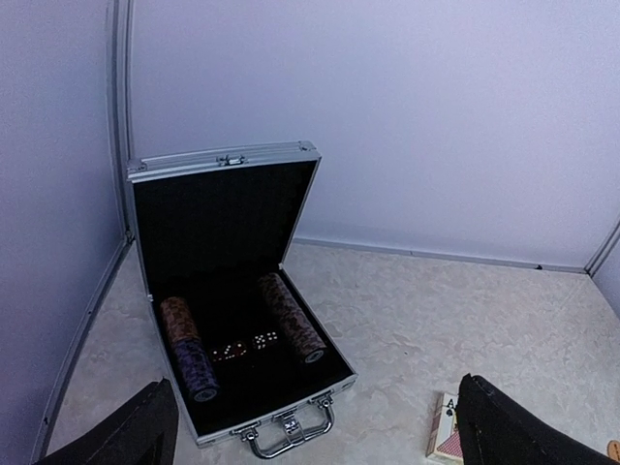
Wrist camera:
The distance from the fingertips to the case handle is 303 millimetres.
